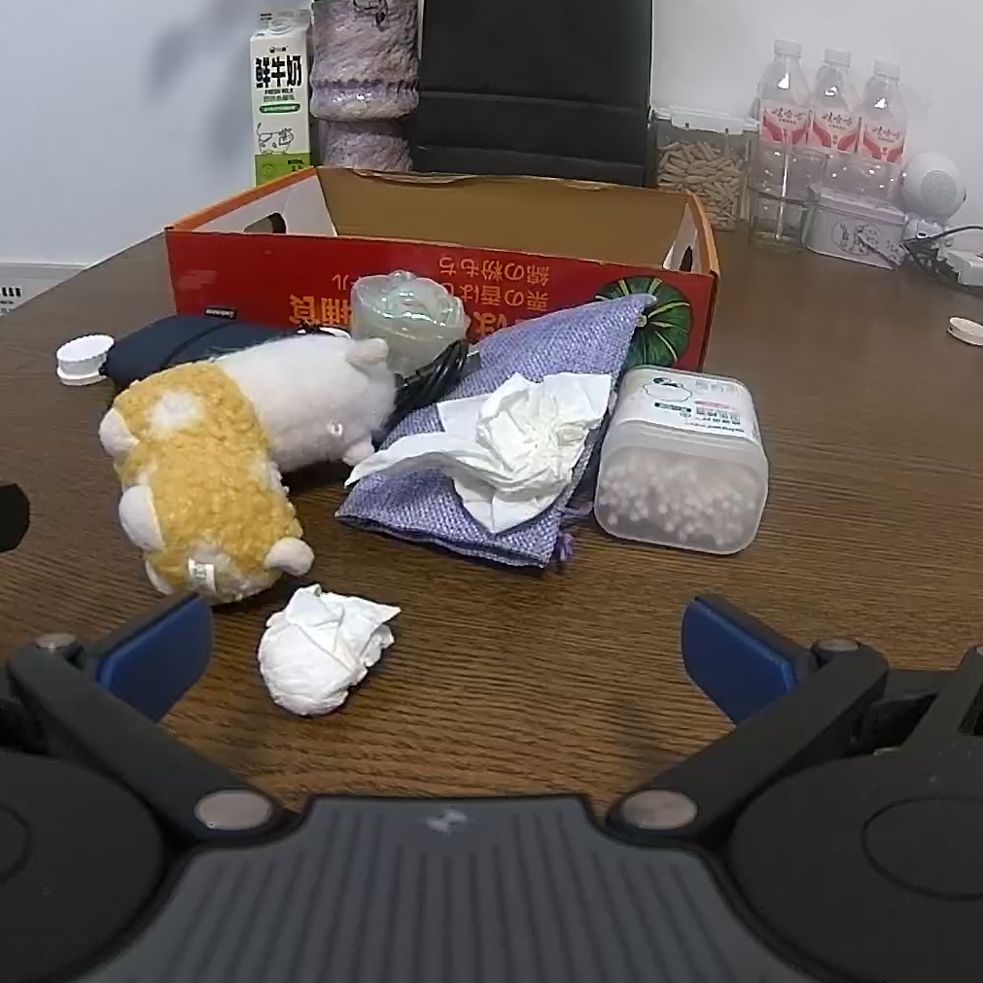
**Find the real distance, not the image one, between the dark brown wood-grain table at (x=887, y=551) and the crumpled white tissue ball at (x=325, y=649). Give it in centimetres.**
Roughly 23.9 cm

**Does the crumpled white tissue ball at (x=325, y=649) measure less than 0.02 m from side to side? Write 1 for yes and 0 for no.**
0

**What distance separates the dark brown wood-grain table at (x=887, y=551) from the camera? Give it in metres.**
Roughly 0.274 m

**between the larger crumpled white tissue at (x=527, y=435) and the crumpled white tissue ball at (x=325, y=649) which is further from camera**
The larger crumpled white tissue

